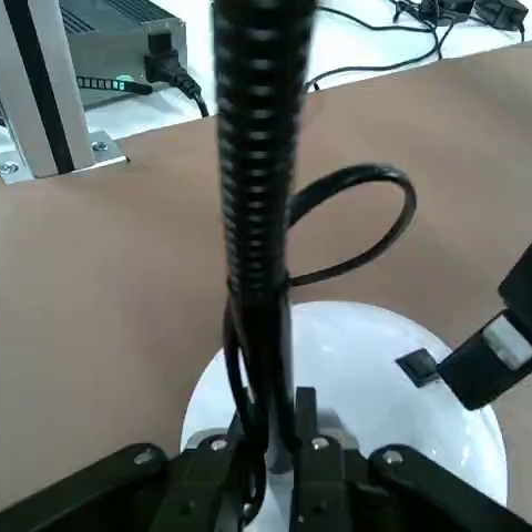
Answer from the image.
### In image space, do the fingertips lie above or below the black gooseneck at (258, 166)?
Below.

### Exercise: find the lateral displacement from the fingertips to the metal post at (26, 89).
14.7 centimeters left.

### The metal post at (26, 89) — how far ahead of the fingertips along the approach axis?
About 9.6 centimeters.

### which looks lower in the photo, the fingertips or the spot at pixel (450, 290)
The fingertips.

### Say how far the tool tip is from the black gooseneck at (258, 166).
About 11.7 centimeters.

